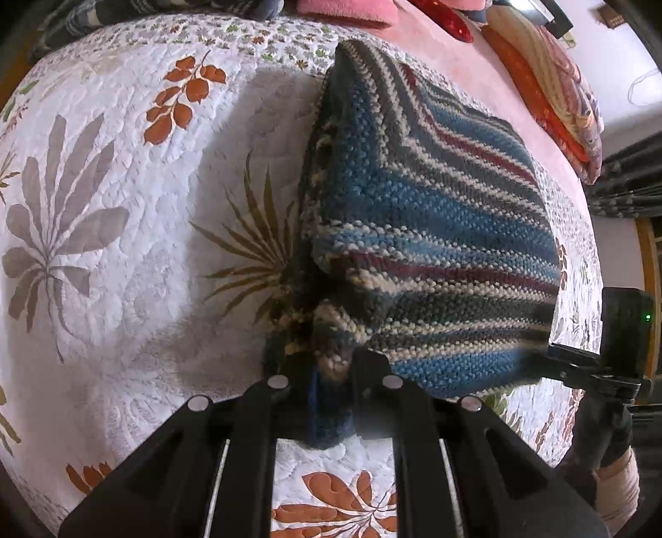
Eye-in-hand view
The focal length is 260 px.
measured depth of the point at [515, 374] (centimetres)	14.2
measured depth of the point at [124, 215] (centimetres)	12.3
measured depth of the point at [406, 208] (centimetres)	12.1
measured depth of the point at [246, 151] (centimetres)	16.1
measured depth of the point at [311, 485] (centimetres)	13.3
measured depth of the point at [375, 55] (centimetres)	12.7
